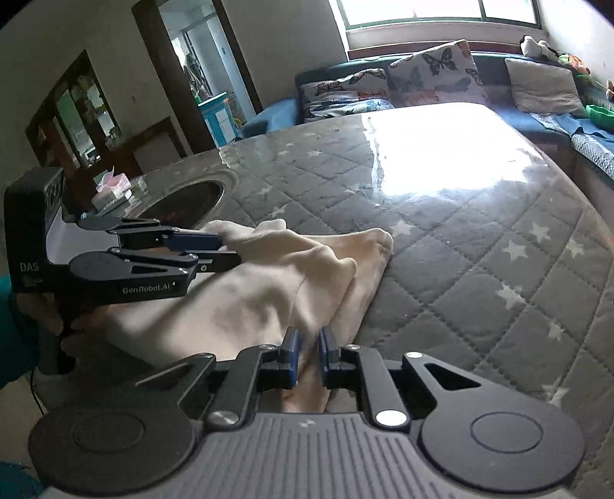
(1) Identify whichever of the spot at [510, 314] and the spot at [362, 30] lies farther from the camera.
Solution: the spot at [362, 30]
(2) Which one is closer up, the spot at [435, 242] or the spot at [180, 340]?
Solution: the spot at [180, 340]
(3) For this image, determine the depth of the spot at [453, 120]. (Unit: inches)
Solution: 16.4 inches
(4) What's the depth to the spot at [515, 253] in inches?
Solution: 7.1 inches
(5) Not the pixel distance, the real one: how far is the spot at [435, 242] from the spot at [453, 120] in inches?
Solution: 13.9 inches
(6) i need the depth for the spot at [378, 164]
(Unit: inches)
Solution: 13.7 inches
